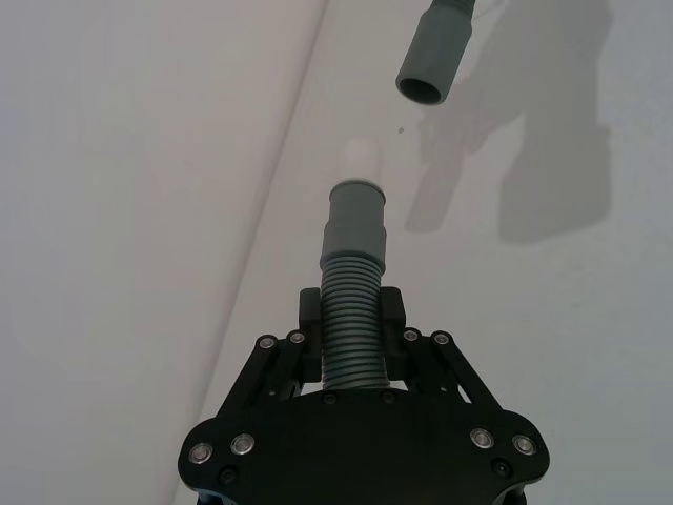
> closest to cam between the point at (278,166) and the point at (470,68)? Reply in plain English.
In the depth comparison of the point at (278,166) and the point at (470,68), the closer one is the point at (470,68).
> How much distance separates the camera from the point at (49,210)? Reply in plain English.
The estimated depth of the point at (49,210) from the camera is 295mm.
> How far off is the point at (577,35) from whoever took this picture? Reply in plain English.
The distance from the camera to the point at (577,35) is 242mm.
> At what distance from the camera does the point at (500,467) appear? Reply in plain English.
Along the camera's viewing axis, the point at (500,467) is 88mm out.
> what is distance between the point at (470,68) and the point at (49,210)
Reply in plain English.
The 3D distance between the point at (470,68) and the point at (49,210) comes to 313mm.
